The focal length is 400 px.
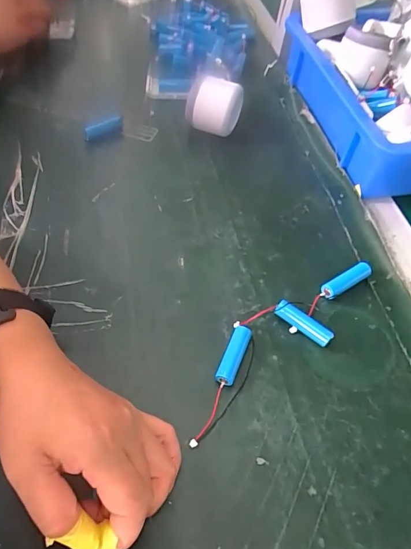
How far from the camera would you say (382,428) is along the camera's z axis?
0.31 metres

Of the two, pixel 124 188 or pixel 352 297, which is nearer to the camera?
pixel 352 297

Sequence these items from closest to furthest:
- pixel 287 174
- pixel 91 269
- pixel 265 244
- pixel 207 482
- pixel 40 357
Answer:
pixel 40 357 < pixel 207 482 < pixel 91 269 < pixel 265 244 < pixel 287 174

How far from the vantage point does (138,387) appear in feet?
1.01

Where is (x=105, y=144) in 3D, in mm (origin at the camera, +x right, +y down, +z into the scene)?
(-123, -156, 478)

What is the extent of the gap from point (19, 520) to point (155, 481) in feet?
0.32

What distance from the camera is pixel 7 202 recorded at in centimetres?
40.5

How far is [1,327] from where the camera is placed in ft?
0.79

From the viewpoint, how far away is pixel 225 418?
11.88 inches

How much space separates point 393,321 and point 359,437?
112 mm

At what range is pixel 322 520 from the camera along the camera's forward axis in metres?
0.27

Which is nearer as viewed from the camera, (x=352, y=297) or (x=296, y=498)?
(x=296, y=498)

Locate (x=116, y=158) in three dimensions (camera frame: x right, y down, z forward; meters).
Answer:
(-0.107, -0.135, 0.466)

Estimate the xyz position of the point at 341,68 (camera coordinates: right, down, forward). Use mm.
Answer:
(151, -232, 484)

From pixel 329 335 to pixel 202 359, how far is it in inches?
4.13

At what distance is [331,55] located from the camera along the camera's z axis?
0.49 meters

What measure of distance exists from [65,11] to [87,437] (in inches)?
28.16

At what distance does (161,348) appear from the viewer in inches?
13.01

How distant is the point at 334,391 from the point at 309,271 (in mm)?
114

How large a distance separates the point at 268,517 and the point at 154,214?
0.28 meters

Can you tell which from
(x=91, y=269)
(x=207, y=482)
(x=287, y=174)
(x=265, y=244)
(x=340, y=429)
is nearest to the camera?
(x=207, y=482)

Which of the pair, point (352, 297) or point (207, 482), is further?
point (352, 297)

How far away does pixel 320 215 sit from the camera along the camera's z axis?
0.43 meters
